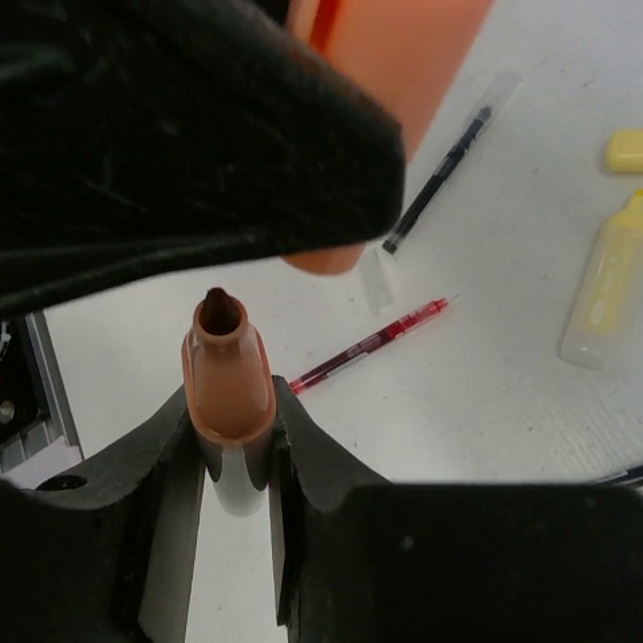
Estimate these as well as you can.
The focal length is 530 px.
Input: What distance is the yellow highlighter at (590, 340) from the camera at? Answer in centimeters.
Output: Roughly 28.0 centimeters.
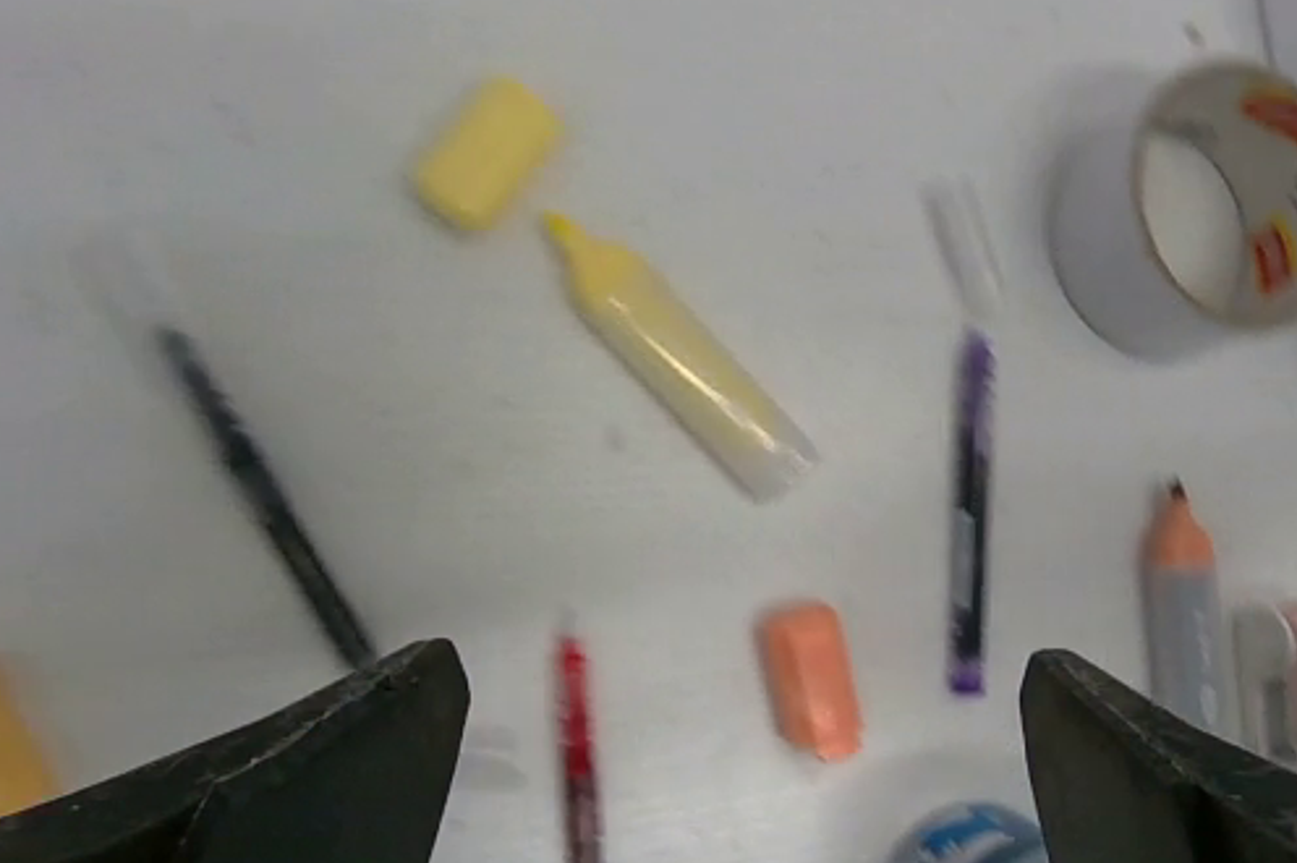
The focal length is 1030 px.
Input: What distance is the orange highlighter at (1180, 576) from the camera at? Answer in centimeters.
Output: Roughly 34.5 centimeters.
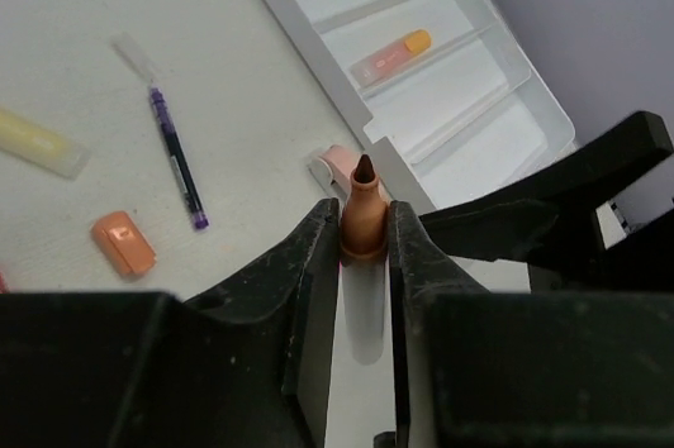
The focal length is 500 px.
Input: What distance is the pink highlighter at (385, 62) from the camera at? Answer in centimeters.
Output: Roughly 51.6 centimeters.
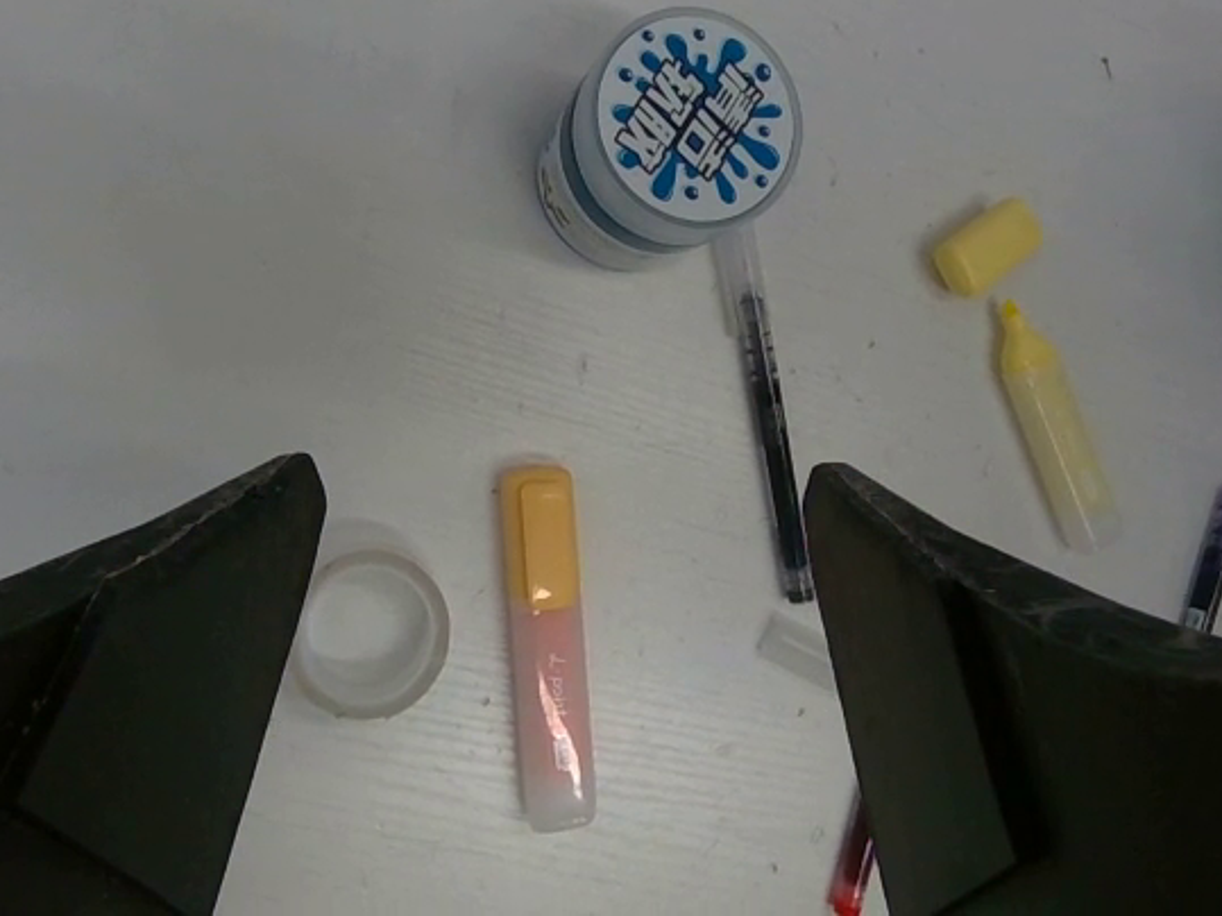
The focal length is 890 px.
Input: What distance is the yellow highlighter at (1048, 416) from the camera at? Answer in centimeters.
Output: Roughly 34.1 centimeters.
